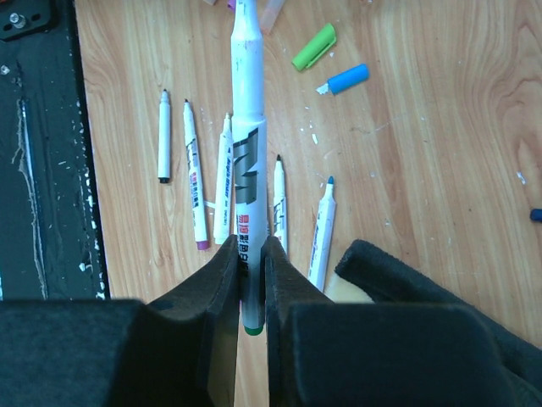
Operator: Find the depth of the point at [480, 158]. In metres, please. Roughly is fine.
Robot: about 0.24 meters
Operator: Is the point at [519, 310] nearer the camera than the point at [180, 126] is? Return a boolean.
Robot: true
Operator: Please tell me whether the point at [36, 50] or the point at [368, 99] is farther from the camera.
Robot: the point at [36, 50]
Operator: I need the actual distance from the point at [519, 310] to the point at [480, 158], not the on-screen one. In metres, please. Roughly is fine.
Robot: about 0.11 meters
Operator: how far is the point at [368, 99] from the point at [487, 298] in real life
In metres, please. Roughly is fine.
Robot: about 0.17 meters
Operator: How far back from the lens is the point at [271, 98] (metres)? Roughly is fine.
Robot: about 0.28 meters
